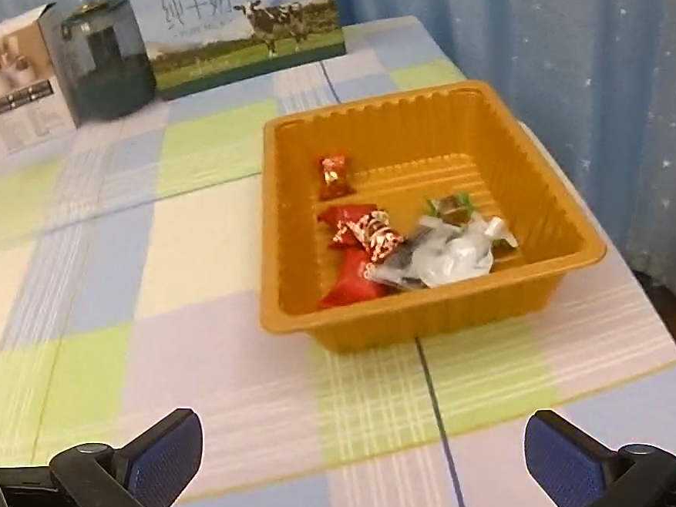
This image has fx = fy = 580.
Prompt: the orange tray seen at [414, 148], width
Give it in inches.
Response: 8.5 in

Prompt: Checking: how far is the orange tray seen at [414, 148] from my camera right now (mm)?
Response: 542 mm

